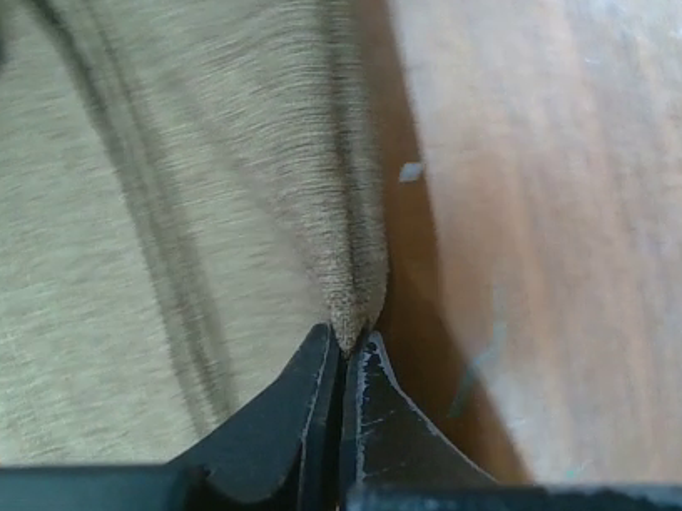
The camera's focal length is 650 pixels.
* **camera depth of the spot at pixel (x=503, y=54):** 15.6 centimetres
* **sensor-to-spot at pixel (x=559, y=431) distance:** 17.3 centimetres
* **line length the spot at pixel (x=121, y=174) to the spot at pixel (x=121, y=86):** 2.4 centimetres
